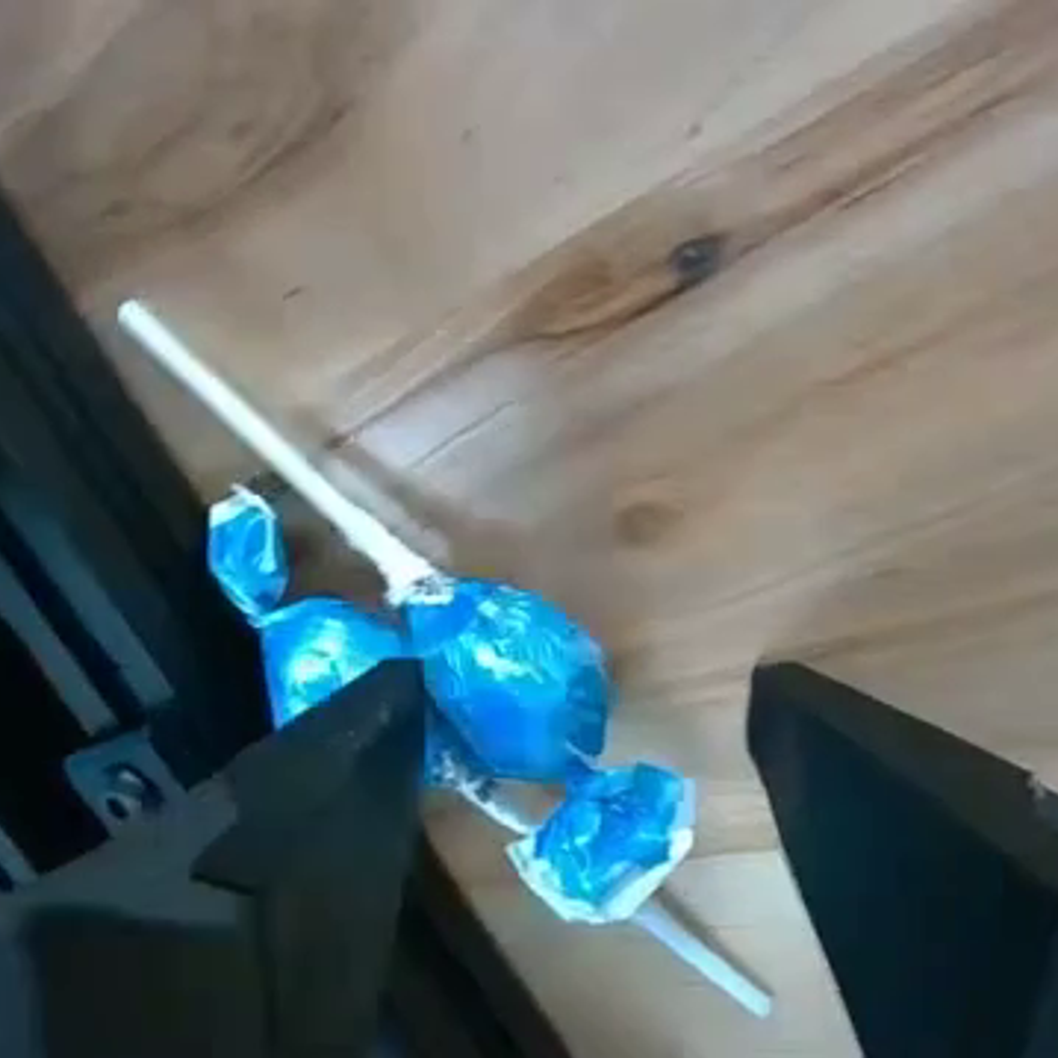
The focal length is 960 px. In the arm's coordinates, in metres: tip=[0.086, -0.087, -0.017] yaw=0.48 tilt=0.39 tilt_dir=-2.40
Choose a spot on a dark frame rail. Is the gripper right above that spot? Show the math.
Dark frame rail: at (19, 531)
Spot straight below the gripper: (613, 705)
Gap right in the image ≈ -0.072 m
Gap up in the image ≈ 0.016 m
Image right, in the arm's axes = (cos(yaw), sin(yaw)) = (cos(0.48), sin(0.48)) = (0.887, 0.462)
Image up, in the arm's axes = (-sin(yaw), cos(yaw)) = (-0.462, 0.887)
Move = gap right · image right + gap up · image up = -0.072 · (0.887, 0.462) + 0.016 · (-0.462, 0.887) = (-0.071, -0.019) m
Target = tip + move = (0.086, -0.087) + (-0.071, -0.019) = (0.015, -0.106) m
Distance to move = √((-0.071)² + (-0.019)²) = 0.073 m
Lined up (within 0.02 m)? 0.073 ≥ 0.02, so no
